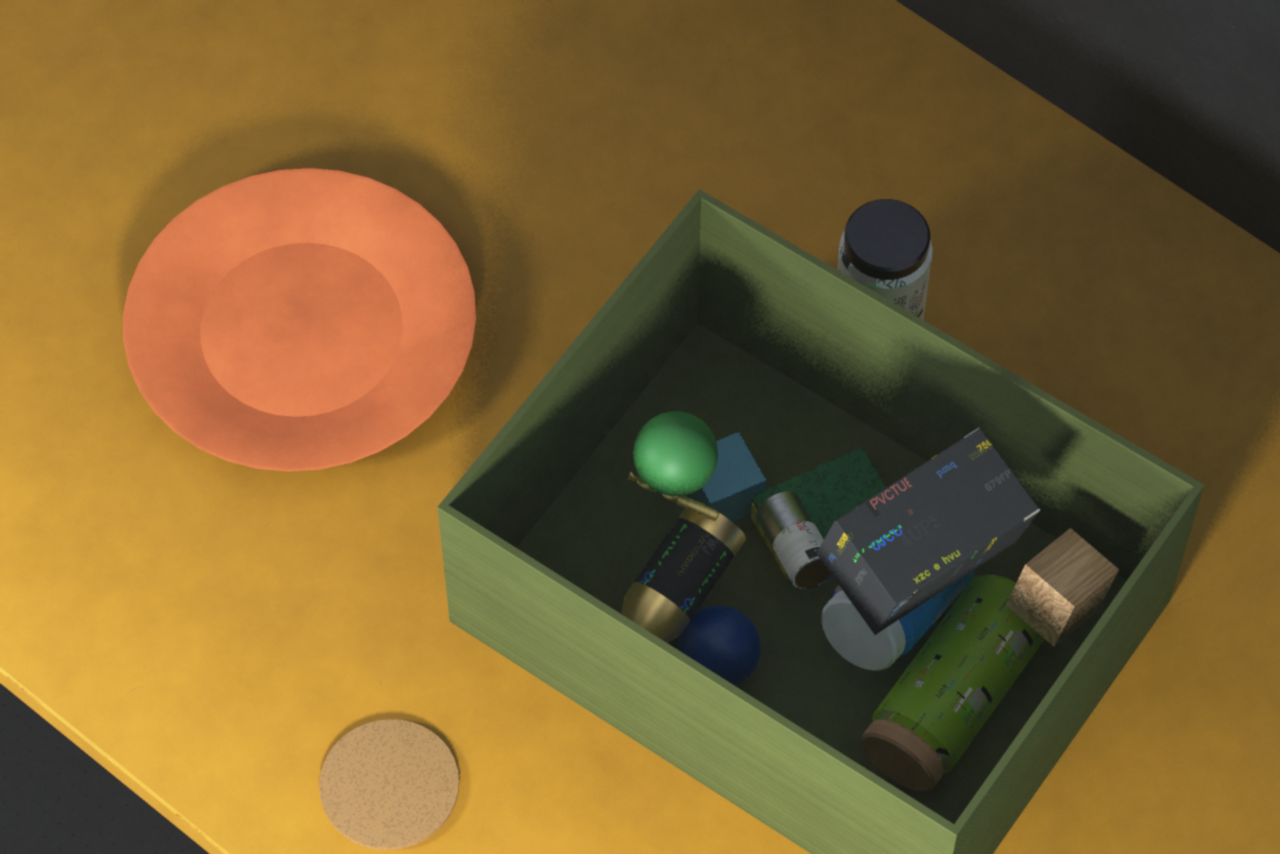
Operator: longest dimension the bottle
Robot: About 0.3 feet
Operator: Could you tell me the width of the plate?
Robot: About 0.8 feet
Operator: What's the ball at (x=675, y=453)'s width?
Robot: About 0.2 feet
